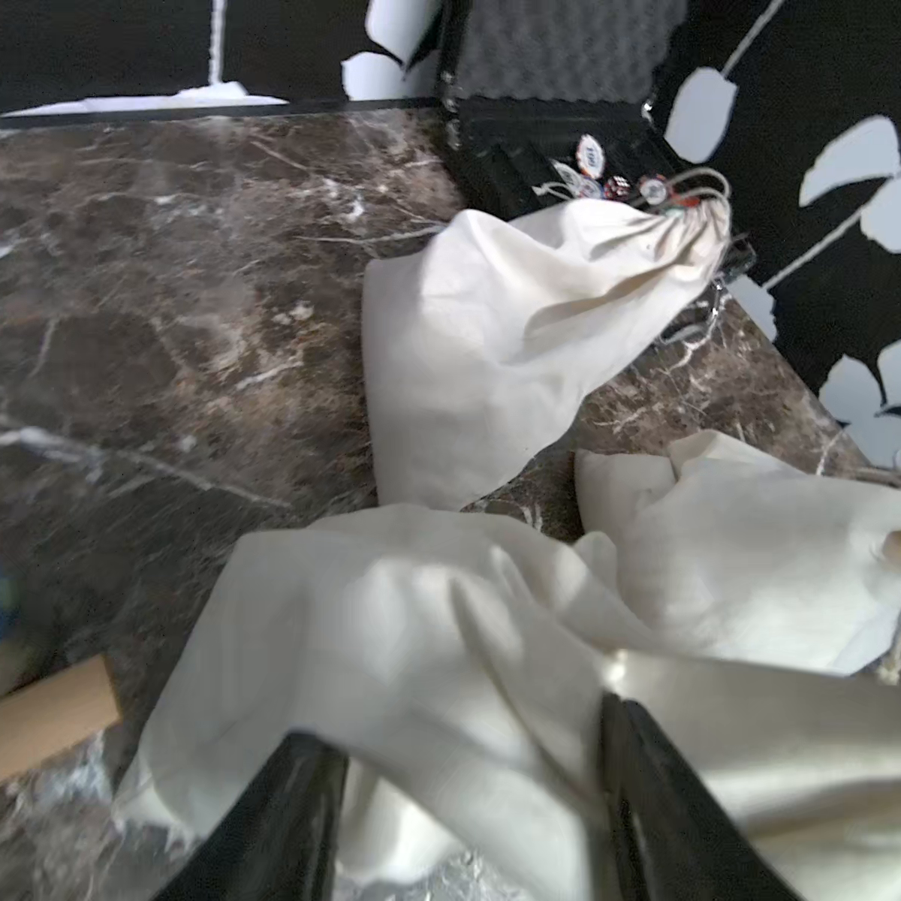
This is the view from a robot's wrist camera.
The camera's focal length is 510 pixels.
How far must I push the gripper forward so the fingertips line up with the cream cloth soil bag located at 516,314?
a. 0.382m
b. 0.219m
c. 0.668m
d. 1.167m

b

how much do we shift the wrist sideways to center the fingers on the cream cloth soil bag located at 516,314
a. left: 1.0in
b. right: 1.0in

b

